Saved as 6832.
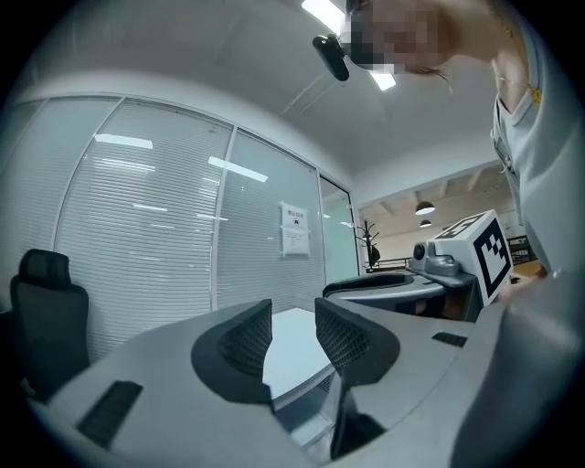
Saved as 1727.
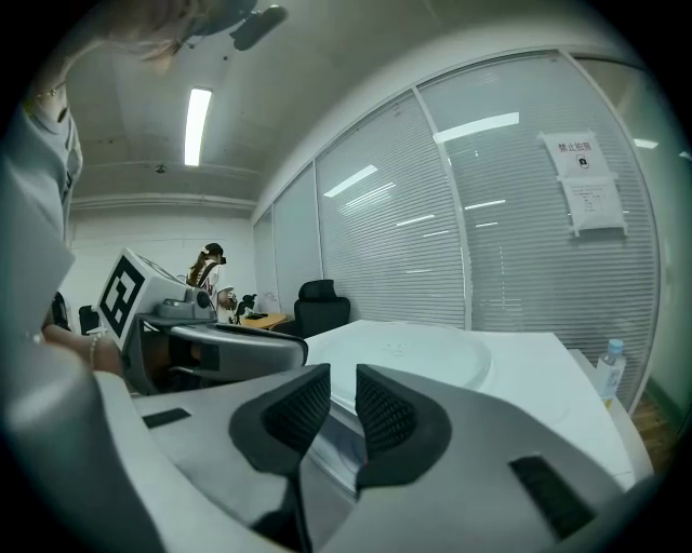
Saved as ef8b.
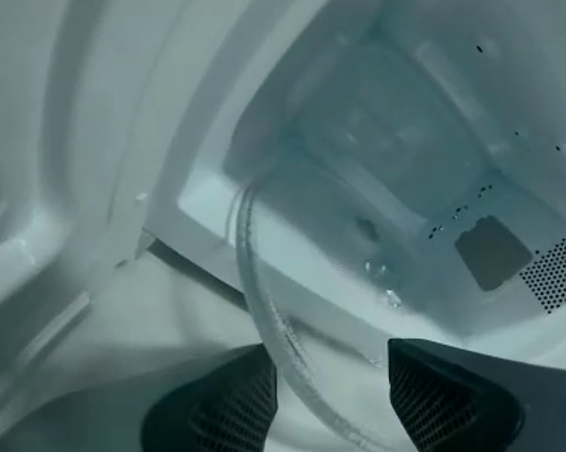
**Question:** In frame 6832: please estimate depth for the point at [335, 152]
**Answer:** 2.12 meters.

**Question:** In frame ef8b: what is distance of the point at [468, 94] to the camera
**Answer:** 0.20 meters.

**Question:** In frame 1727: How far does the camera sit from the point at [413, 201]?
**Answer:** Approximately 0.80 meters.

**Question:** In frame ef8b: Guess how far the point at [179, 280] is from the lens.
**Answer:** Maybe 0.13 meters.

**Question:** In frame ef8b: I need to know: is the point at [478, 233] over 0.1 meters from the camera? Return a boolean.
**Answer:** True

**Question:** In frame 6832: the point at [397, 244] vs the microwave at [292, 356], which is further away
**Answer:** The point at [397, 244] is the farther one.

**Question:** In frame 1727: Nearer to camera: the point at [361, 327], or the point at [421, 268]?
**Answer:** The point at [361, 327] sits closer.

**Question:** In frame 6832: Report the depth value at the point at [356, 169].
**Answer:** Somewhere near 2.30 meters.

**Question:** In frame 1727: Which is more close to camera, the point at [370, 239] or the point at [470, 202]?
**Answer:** The point at [470, 202] is closest.

